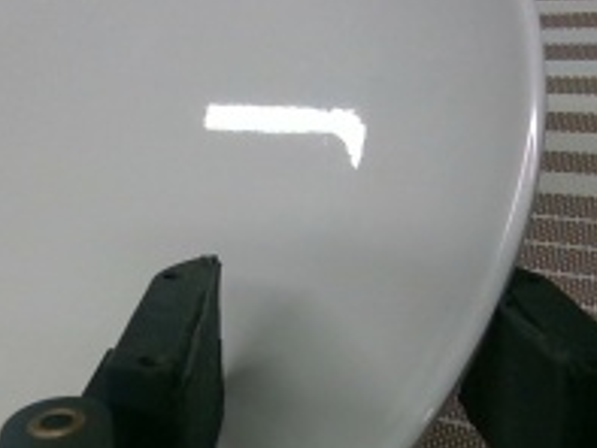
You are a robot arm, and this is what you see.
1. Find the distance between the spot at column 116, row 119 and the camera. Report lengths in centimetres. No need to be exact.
15
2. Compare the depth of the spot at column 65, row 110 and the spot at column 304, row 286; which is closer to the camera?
spot at column 304, row 286
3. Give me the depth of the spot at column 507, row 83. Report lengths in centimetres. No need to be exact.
10
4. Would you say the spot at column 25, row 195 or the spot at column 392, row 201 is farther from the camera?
spot at column 25, row 195
